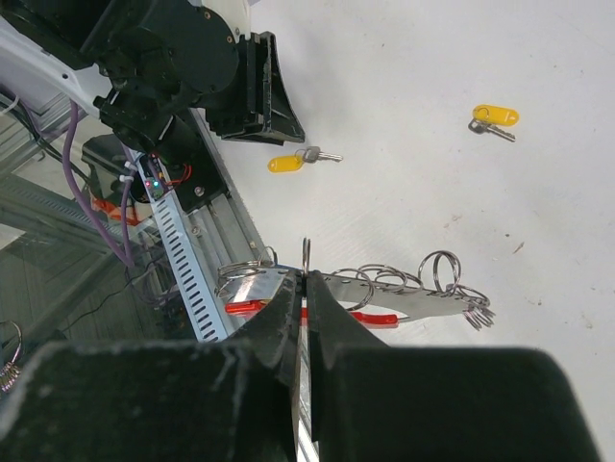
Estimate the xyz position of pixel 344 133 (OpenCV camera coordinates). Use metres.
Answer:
(0.046, -0.128, 0.480)

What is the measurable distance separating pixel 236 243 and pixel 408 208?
0.217 meters

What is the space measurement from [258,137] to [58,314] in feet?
2.087

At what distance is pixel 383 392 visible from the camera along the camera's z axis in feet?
0.103

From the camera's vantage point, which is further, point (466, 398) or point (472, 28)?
point (472, 28)

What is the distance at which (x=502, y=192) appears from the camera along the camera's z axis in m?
0.396

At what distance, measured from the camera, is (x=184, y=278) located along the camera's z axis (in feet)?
1.598

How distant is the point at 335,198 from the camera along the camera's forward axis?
453 millimetres

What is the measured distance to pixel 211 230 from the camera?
0.497 meters

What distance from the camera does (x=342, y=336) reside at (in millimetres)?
82

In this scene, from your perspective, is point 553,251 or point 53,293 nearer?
point 553,251

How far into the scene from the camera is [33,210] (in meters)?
0.813

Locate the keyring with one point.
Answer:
[384,287]

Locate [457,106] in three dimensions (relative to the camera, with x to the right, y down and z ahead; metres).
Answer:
(0.177, -0.151, 0.443)

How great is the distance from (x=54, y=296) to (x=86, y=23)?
695 mm

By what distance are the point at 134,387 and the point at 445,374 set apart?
0.027 m

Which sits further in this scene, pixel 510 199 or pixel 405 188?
pixel 405 188

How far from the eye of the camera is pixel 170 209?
531 millimetres
